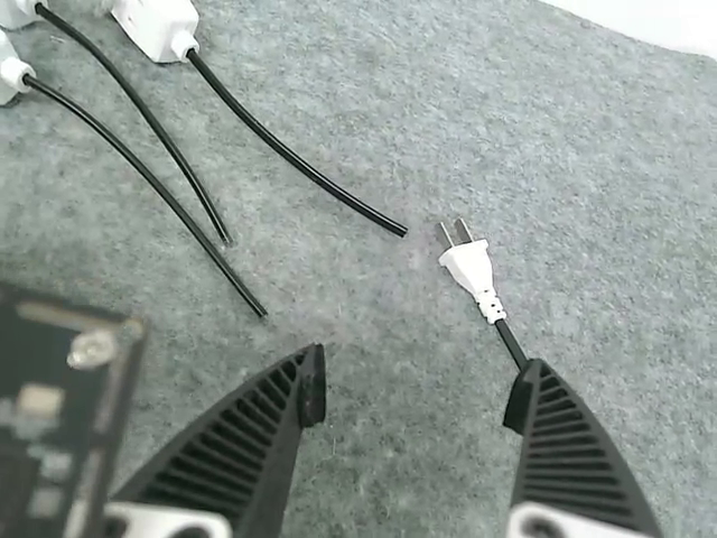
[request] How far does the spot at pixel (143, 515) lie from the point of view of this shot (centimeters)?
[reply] 7.1
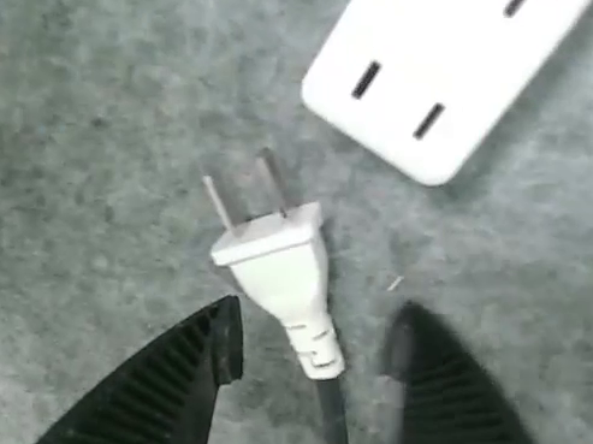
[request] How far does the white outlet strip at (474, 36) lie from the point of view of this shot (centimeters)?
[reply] 8.9
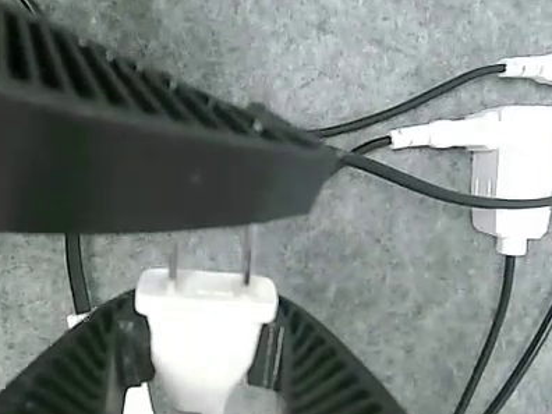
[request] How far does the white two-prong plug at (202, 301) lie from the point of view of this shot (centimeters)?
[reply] 11.4
